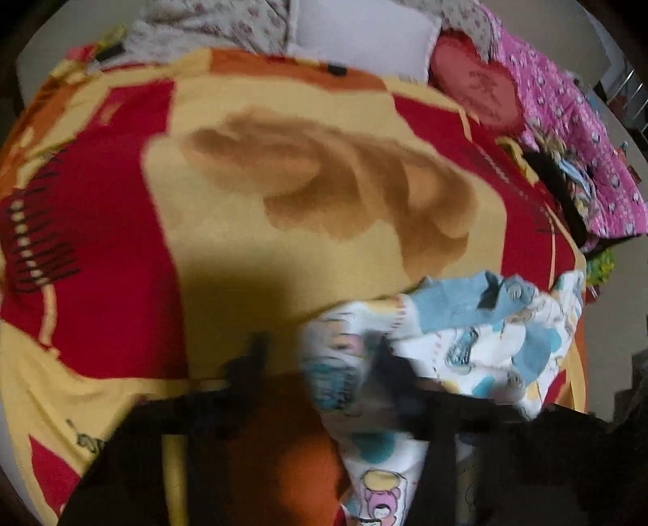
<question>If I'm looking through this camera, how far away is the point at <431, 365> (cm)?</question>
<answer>13.3</answer>
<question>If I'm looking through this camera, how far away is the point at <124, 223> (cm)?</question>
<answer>10.5</answer>
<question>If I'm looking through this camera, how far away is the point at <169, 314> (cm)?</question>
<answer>12.3</answer>
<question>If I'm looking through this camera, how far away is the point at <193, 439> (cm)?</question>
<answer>5.4</answer>
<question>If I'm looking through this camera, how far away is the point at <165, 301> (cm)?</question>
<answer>12.3</answer>
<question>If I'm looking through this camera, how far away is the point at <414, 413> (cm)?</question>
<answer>7.2</answer>
